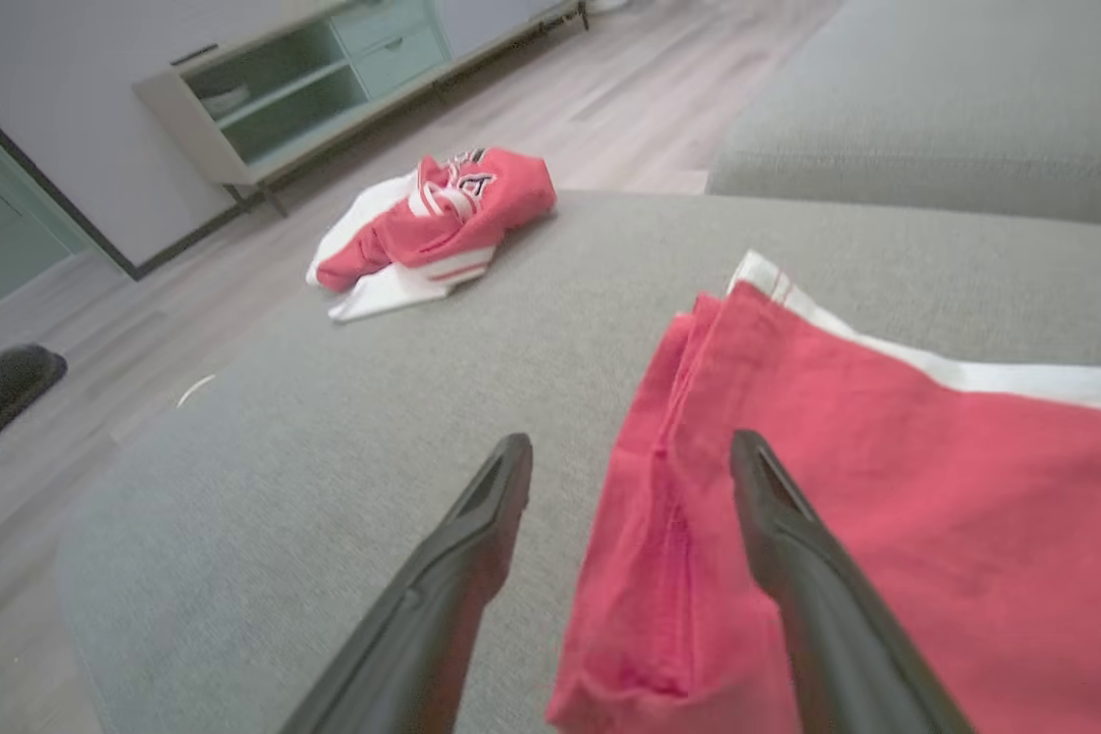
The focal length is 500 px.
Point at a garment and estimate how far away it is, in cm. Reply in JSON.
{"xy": [407, 246], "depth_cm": 34.8}
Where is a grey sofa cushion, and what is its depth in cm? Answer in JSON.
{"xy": [1078, 110], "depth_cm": 37.8}
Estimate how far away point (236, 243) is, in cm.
174.7
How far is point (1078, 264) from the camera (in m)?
0.238
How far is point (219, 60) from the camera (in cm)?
152.8
